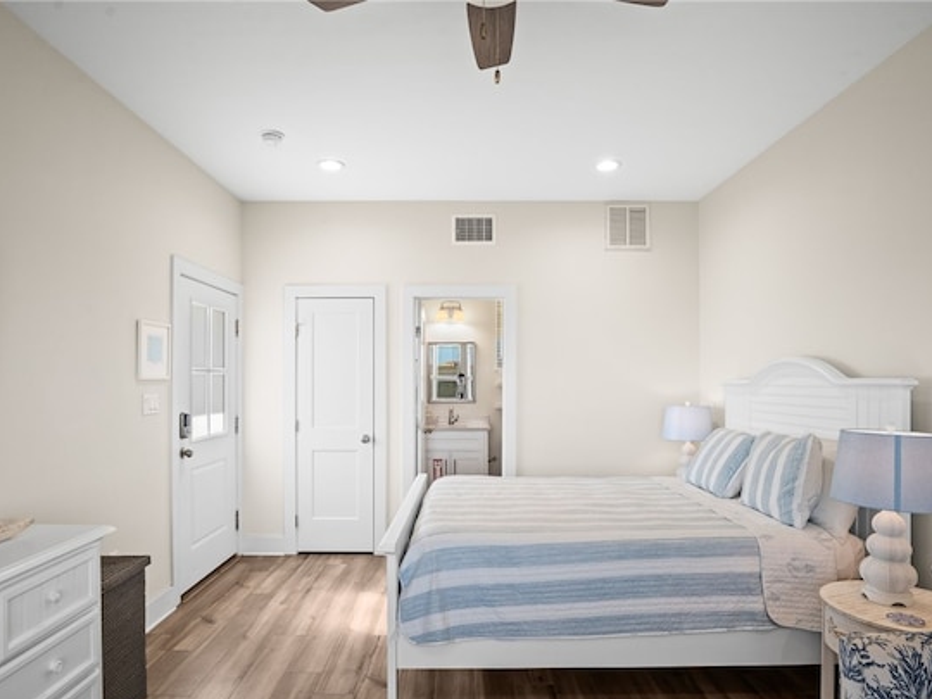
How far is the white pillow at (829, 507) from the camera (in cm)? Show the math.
Opposite edges: (832, 458), (818, 526)
Real size ≈ 30.8 cm
Size in the image = √((832 − 818)² + (526 − 458)²) = 69 px
Focal length ≈ 560 px
Distance = focal length × real size ÷ size in the image = 560 × 30.8 ÷ 69 = 250.0 cm
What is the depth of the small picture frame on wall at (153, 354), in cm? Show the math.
Opposite edges: (152, 322), (152, 381)
Real size ≈ 32.8 cm
Size in the image = 381 − 322 = 59 px
Distance = focal length × real size ÷ size in the image = 560 × 32.8 ÷ 59 = 311.3 cm
